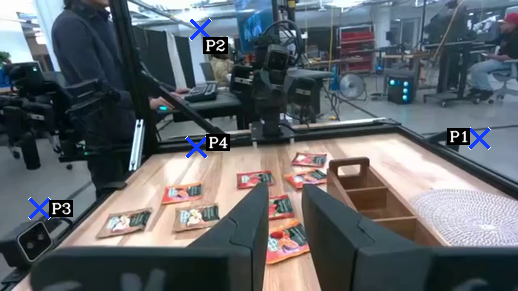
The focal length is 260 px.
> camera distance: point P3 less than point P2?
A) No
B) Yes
B
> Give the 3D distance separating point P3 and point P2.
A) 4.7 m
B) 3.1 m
B
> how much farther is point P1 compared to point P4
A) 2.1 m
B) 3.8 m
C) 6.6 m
A
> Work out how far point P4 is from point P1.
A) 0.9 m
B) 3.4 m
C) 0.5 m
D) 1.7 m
B
